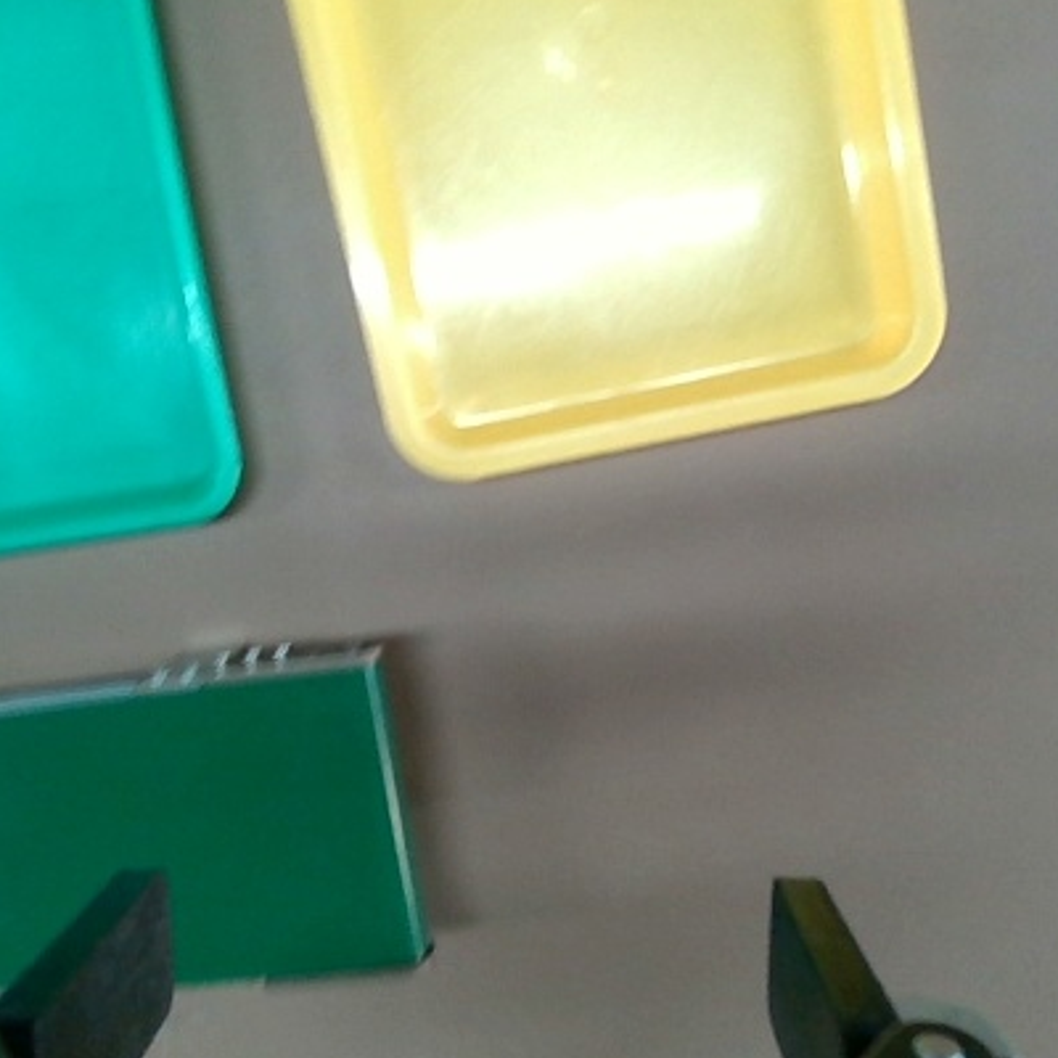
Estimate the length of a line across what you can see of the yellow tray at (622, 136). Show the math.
True span ≈ 26.5 cm
Opposite edges: (335, 192), (911, 77)
Apparent span = √((911 − 335)² + (192 − 77)²) = 587 px
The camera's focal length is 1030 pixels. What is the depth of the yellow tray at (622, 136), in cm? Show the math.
Distance = focal length × true span ÷ apparent span = 1030 × 26.5 ÷ 587 = 46.5 cm
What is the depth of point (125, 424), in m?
0.52
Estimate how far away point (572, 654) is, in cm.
53.2
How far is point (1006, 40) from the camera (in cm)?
47.3
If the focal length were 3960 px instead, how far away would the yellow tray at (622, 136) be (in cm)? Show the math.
Distance = focal length × true span ÷ apparent span = 3960 × 26.5 ÷ 587 = 178.8 cm
